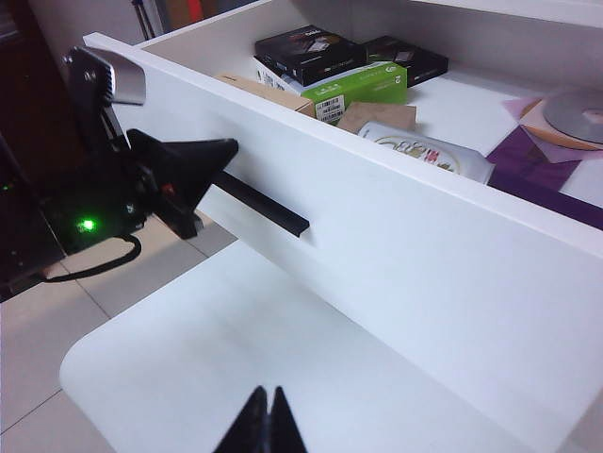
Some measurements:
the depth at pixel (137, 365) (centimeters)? 51.7
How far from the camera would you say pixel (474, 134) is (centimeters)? 50.5
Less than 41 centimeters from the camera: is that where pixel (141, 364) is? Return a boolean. false
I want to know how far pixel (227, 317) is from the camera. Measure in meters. 0.557
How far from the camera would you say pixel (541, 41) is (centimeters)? 53.6
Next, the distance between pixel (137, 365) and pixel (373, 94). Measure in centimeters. 43.8
